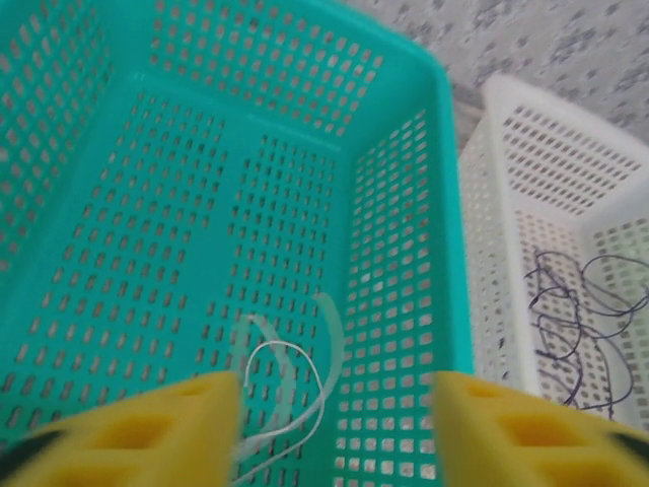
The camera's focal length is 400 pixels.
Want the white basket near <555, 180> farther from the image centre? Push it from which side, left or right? Left.
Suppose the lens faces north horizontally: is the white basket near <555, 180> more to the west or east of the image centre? East.
